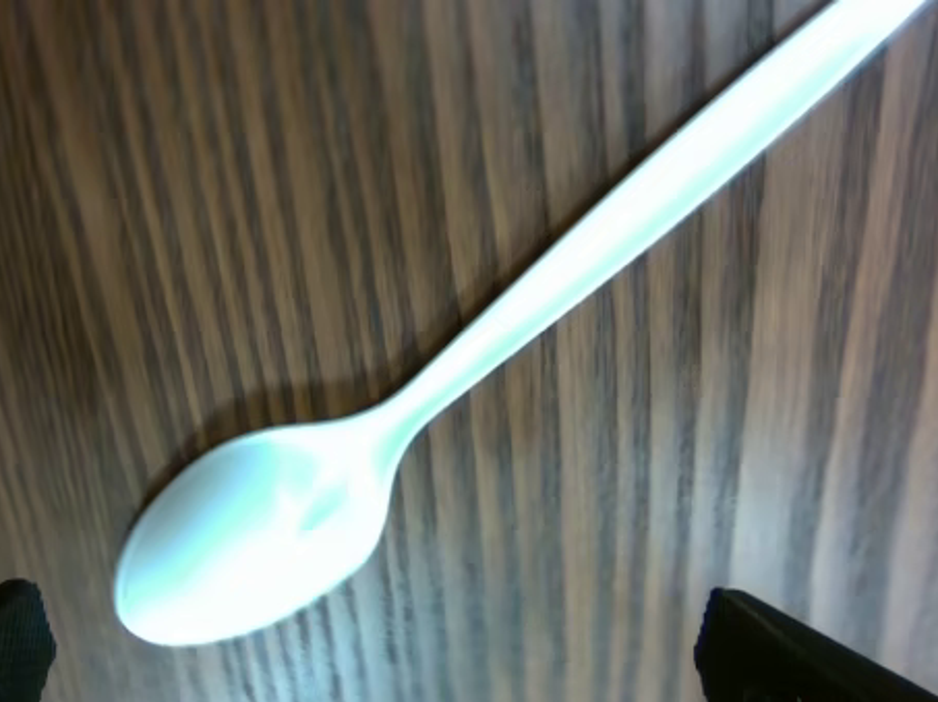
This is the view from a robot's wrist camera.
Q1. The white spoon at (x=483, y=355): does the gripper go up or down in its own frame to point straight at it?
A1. Up.

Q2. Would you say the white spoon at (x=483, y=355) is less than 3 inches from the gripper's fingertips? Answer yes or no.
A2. Yes.

